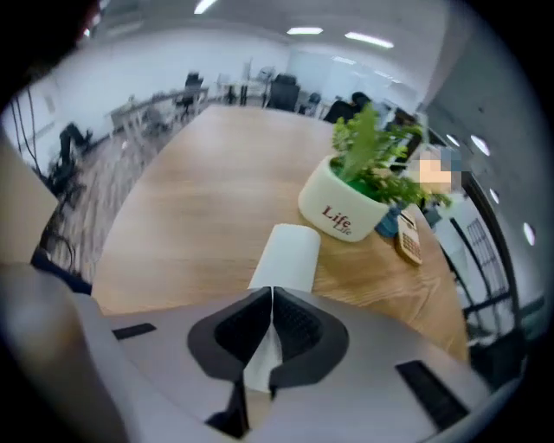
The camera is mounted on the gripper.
- How far from the camera would you say the pot at x=342, y=212 is (mm)?
- 147 mm
- Estimate depth: the spot at x=266, y=220. Report lengths in mm.
- 176 mm
- checking depth order, the spot at x=169, y=157 or the spot at x=339, y=213 nearer the camera?
- The spot at x=339, y=213
- How far would I have to move to get from the pot at x=342, y=212 to the spot at x=339, y=213 in a straight line (mm)?
- 3 mm
